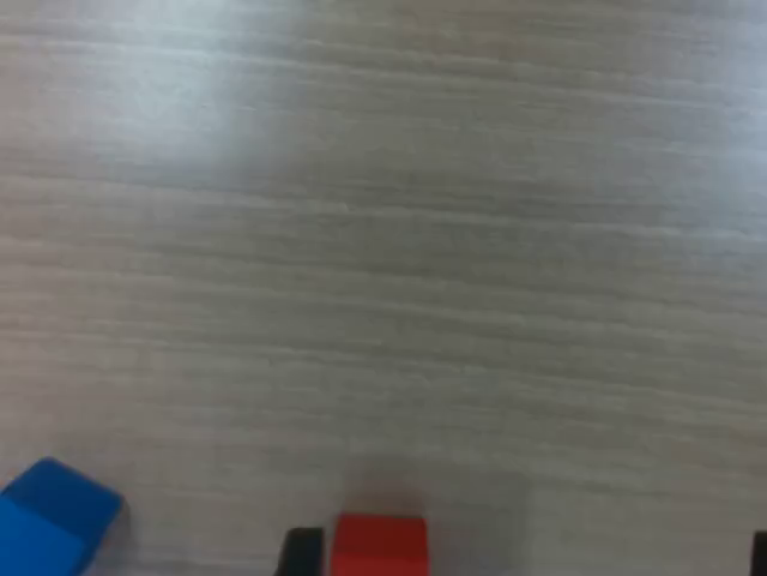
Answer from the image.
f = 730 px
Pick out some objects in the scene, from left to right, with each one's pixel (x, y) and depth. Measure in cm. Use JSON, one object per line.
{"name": "blue cube", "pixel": [54, 519], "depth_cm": 18.6}
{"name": "red cube", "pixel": [364, 545], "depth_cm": 19.2}

